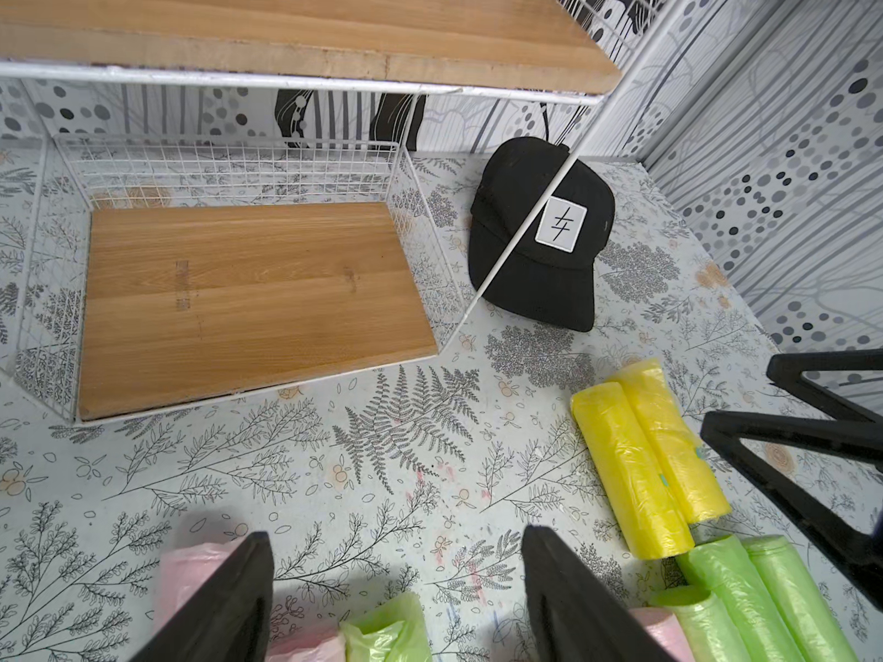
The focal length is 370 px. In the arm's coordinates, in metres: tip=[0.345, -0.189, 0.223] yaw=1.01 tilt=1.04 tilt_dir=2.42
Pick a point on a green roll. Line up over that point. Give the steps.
Green roll: pixel (820, 626)
Where the gripper would land: (318, 565)
Error right in the picture: about 0.397 m
Error up in the picture: about -0.041 m
Picture right, in the arm's axes = (cos(yaw), sin(yaw)) = (cos(1.01), sin(1.01)) = (0.532, 0.847)
Picture up, in the arm's axes = (-sin(yaw), cos(yaw)) = (-0.847, 0.532)
Move = error right * picture right + error up * picture up = 0.397 * (0.532, 0.847) + (-0.041) * (-0.847, 0.532) = (0.246, 0.314) m
Goal = tip + move = (0.345, -0.189) + (0.246, 0.314) = (0.591, 0.125) m
Distance to move = sqrt(0.246^2 + 0.314^2) = 0.399 m
Lined up already (within 0.02 m)? 0.399 >= 0.02, so no
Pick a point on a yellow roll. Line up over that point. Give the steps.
Yellow roll: pixel (650, 520)
Where the gripper would land: (318, 565)
Error right in the picture: about 0.264 m
Error up in the picture: about 0.029 m
Picture right, in the arm's axes = (cos(yaw), sin(yaw)) = (cos(1.01), sin(1.01)) = (0.532, 0.847)
Picture up, in the arm's axes = (-sin(yaw), cos(yaw)) = (-0.847, 0.532)
Move = error right * picture right + error up * picture up = 0.264 * (0.532, 0.847) + 0.029 * (-0.847, 0.532) = (0.116, 0.239) m
Goal = tip + move = (0.345, -0.189) + (0.116, 0.239) = (0.461, 0.050) m
Distance to move = sqrt(0.116^2 + 0.239^2) = 0.266 m
Lined up already (within 0.02 m)? 0.266 >= 0.02, so no
